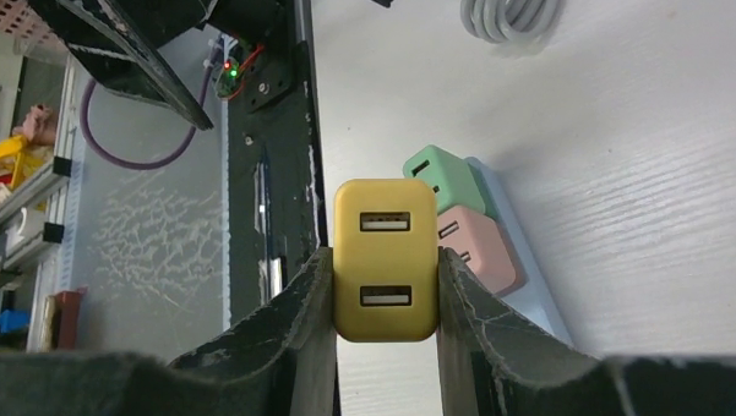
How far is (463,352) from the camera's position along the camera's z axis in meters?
0.084

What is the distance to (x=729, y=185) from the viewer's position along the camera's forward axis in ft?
0.840

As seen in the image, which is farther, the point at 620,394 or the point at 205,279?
the point at 205,279

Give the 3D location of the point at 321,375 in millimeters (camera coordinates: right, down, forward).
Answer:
(-8, 31, 98)

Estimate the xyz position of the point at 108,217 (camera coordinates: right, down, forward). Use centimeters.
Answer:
(-33.6, 1.2, 70.1)

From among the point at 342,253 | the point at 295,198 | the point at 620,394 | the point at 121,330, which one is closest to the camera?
the point at 620,394

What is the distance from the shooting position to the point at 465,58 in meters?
0.382

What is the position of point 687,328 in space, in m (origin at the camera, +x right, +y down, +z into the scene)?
(0.159, 0.060, 0.255)

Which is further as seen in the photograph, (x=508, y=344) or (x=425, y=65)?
(x=425, y=65)

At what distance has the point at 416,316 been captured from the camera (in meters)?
0.126

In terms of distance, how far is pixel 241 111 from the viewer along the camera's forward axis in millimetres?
548

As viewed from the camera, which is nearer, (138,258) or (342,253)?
(342,253)

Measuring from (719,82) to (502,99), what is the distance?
0.128 metres

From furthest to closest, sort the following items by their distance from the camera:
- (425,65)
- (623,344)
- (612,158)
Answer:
(425,65)
(612,158)
(623,344)

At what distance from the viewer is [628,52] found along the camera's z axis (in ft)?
0.998

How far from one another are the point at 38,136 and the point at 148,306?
316.5 centimetres

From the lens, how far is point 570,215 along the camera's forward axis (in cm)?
30.6

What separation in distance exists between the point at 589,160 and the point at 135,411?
12.15 inches

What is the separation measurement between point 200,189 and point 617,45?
426 millimetres

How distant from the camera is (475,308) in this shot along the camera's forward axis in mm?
96

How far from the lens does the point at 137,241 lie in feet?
2.079

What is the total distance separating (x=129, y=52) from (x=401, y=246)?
0.442 feet

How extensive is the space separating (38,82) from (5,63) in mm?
519
